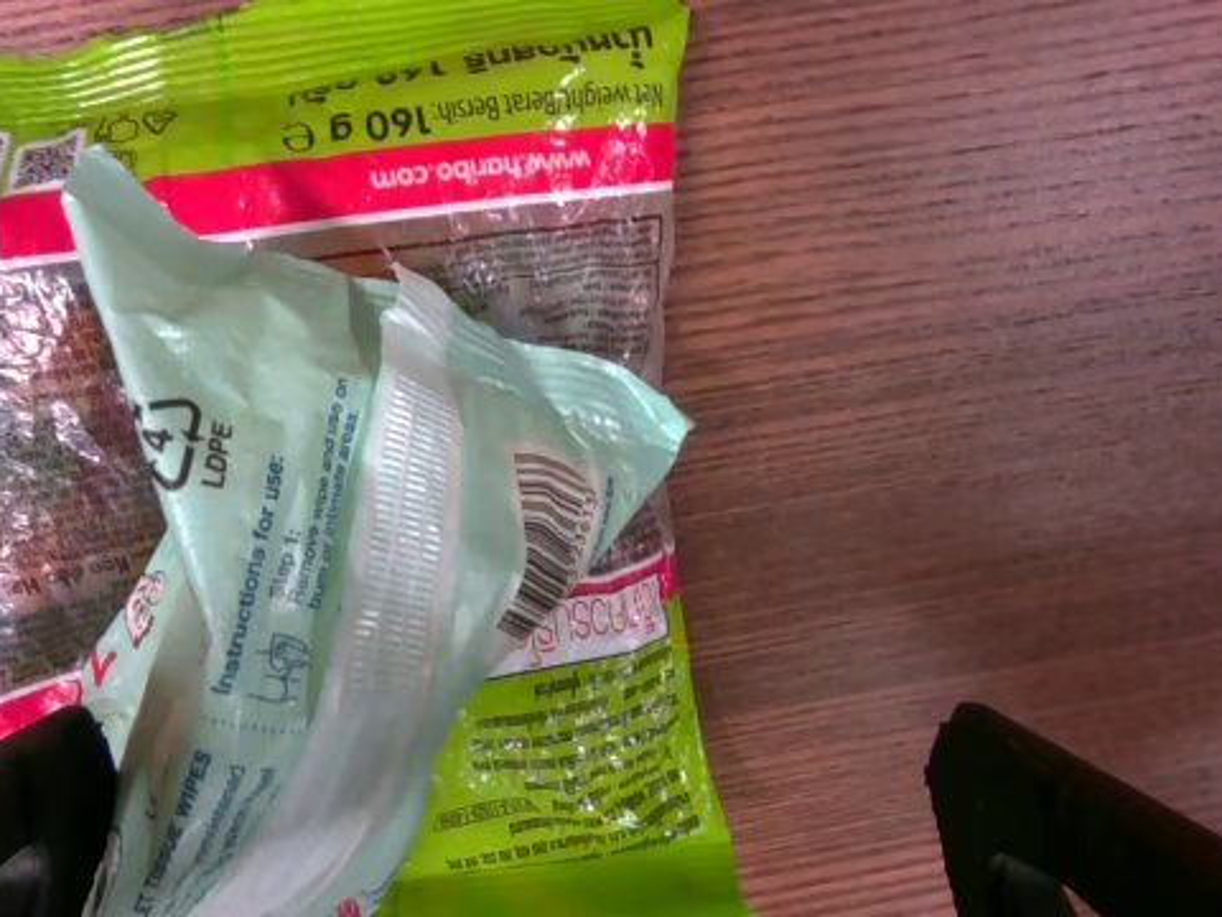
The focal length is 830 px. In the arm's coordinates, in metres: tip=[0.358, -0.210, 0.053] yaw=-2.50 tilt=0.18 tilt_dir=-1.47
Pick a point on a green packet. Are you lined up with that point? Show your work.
Green packet: pixel (413, 459)
Where the gripper would land: (490, 539)
Offset right in the image ≈ -0.011 m
Offset up in the image ≈ 0.031 m
Image right, in the arm's axes = (cos(yaw), sin(yaw)) = (cos(-2.50), sin(-2.50)) = (-0.801, -0.598)
Image up, in the arm's axes = (-sin(yaw), cos(yaw)) = (0.598, -0.801)
Move = offset right × image right + offset up × image up = -0.011 × (-0.801, -0.598) + 0.031 × (0.598, -0.801) = (0.027, -0.018) m
New position = tip + move = (0.358, -0.210) + (0.027, -0.018) = (0.385, -0.228) m
Distance to move = √(0.027² + (-0.018)²) = 0.032 m
Lined up (within 0.02 m)? 0.032 ≥ 0.02, so no
